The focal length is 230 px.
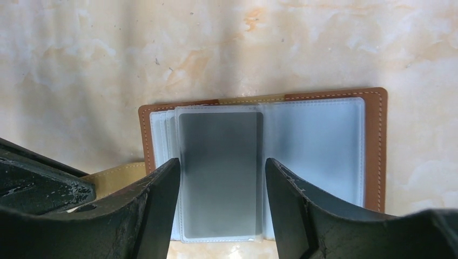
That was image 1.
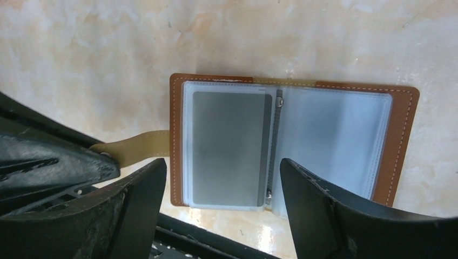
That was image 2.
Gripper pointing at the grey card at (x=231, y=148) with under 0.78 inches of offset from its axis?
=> Yes
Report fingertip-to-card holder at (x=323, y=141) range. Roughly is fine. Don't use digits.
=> Three inches
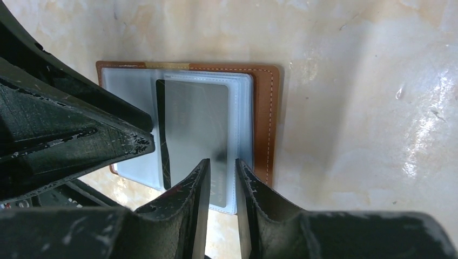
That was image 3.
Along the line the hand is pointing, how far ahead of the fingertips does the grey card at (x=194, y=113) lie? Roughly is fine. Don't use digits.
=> One inch
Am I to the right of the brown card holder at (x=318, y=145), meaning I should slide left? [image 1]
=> No
